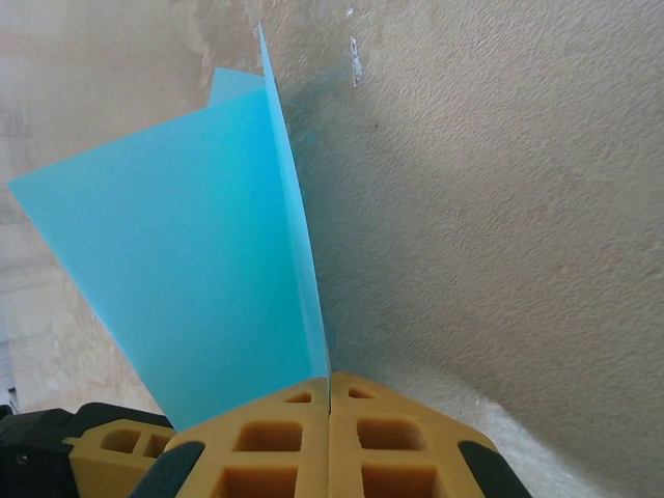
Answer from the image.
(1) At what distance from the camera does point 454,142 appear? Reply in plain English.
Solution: Seen from the camera, point 454,142 lies at a depth of 0.091 metres.
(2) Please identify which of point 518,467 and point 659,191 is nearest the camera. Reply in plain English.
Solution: Of point 518,467 and point 659,191, the one in front from the camera's view is point 659,191.
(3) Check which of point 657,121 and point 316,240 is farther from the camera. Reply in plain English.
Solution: Of point 657,121 and point 316,240, the one farther from the camera is point 316,240.
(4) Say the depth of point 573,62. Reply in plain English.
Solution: In camera coordinates, point 573,62 has a depth of 0.074 metres.
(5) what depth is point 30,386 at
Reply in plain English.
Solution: The distance between the lens and point 30,386 is 0.475 metres.
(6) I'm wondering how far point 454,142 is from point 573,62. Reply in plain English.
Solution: A straight line from point 573,62 to point 454,142 would be 0.026 metres long.
